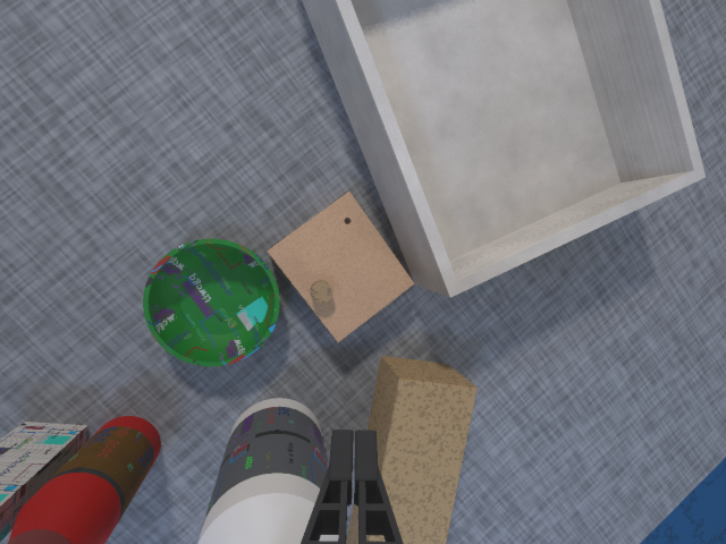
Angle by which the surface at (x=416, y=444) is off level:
0°
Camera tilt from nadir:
12°
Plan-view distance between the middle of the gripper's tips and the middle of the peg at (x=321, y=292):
3.8 cm
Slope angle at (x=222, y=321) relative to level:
0°
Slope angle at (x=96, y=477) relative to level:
89°
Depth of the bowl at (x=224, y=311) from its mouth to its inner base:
2.3 cm
